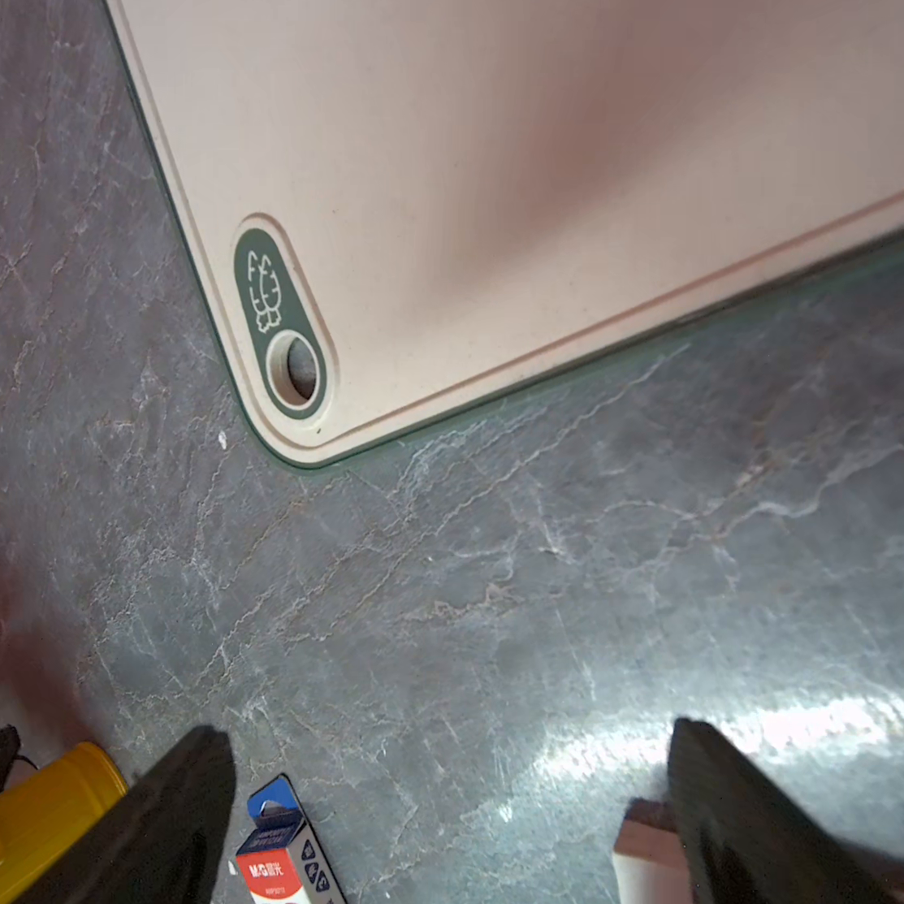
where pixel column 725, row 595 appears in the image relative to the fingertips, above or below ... Above.
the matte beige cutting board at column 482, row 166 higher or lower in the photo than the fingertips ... Higher.
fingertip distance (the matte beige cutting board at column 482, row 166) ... 5.5 inches.
